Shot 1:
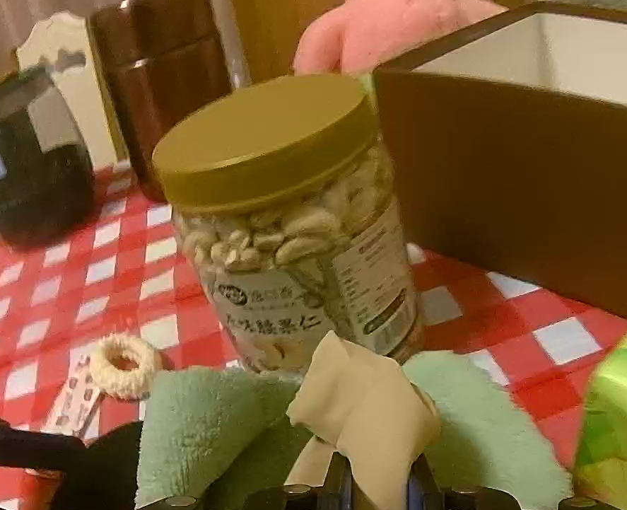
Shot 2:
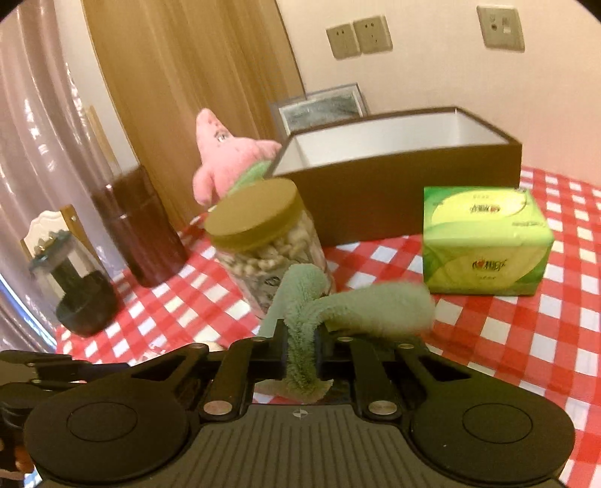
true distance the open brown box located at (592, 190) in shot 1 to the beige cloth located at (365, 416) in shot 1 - 17 cm.
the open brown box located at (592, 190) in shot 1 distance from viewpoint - 22 cm.
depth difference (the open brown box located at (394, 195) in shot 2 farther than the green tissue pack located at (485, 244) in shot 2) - 12 cm.
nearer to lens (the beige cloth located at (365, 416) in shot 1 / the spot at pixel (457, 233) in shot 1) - The beige cloth located at (365, 416) in shot 1.
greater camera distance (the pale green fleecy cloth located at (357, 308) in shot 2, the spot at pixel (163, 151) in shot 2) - The spot at pixel (163, 151) in shot 2.
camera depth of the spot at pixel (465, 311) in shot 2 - 24 cm.
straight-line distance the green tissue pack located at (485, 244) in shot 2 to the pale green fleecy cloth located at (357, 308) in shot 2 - 17 cm.
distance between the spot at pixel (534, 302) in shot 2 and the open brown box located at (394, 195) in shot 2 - 21 cm.
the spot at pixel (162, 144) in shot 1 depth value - 22 cm.
